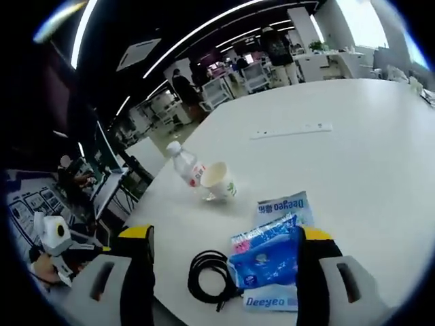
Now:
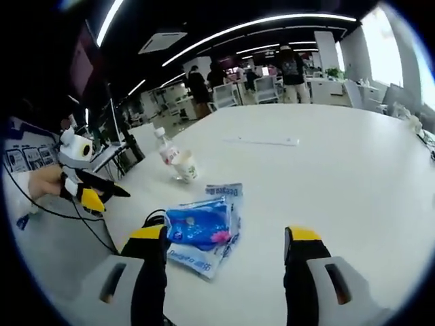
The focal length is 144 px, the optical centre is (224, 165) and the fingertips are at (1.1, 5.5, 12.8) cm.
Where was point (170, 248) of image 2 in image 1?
[246, 297]
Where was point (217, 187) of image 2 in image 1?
[274, 202]
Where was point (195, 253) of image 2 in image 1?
[280, 291]
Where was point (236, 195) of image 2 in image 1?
[301, 206]
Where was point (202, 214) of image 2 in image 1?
[276, 246]
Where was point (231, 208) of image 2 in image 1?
[302, 224]
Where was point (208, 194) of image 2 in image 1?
[264, 213]
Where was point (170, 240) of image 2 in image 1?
[242, 288]
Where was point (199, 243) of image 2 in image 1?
[284, 279]
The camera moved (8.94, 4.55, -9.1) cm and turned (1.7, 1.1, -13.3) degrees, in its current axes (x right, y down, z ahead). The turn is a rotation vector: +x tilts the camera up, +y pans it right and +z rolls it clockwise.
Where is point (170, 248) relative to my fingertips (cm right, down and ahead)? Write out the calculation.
In image 1: (246, 297)
Lens distortion: too large to triangulate
Depth by eye ≈ 23.3 cm
Right of the camera ≈ -10.5 cm
Down from the camera ≈ 16.3 cm
From the fingertips = (right, down, depth) − fingertips = (-10.5, 16.3, 23.3) − (1.1, 5.5, 12.8) = (-11.6, 10.8, 10.5) cm
Between the fingers? no
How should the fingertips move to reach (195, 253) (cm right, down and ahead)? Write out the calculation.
In image 1: (280, 291)
Lens distortion: too large to triangulate
Depth by eye ≈ 22.7 cm
Right of the camera ≈ -5.4 cm
Down from the camera ≈ 16.4 cm
From the fingertips = (right, down, depth) − fingertips = (-5.4, 16.4, 22.7) − (1.1, 5.5, 12.8) = (-6.5, 10.9, 9.9) cm
Between the fingers? no
